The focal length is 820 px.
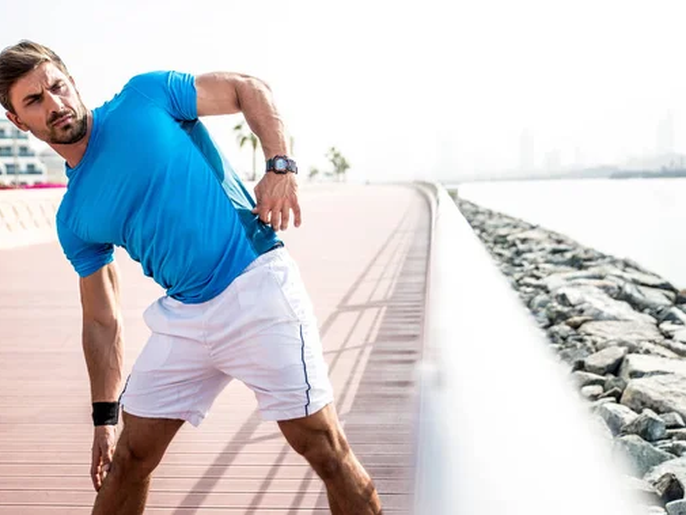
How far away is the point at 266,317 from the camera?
6.88ft

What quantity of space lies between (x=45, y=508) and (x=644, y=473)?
3.37 metres

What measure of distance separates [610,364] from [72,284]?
22.8 feet

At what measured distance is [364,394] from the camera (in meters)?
5.05

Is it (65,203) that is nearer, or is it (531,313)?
(65,203)

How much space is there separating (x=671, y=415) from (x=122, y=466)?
189 inches

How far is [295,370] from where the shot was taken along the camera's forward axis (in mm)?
2087

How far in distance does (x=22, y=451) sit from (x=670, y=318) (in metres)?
8.89

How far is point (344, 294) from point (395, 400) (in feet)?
14.8

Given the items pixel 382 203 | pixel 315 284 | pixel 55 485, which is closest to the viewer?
pixel 55 485

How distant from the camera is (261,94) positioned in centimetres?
219

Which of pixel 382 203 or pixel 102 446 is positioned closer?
pixel 102 446

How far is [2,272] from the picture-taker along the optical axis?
493 inches

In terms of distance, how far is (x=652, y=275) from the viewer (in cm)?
1763

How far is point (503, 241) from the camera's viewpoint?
24.1m

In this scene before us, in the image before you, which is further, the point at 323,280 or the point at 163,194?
the point at 323,280

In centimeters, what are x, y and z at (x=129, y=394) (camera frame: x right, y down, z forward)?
(-59, 38, 231)

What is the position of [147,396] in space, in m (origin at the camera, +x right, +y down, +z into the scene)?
(-0.54, 0.38, 2.29)

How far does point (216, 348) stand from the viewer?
219 cm

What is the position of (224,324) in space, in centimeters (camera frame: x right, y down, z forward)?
(-31, 17, 214)

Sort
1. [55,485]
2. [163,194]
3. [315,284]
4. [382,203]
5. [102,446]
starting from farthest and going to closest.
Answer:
1. [382,203]
2. [315,284]
3. [55,485]
4. [102,446]
5. [163,194]

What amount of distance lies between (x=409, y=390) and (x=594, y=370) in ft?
10.1

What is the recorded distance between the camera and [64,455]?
4.16 meters
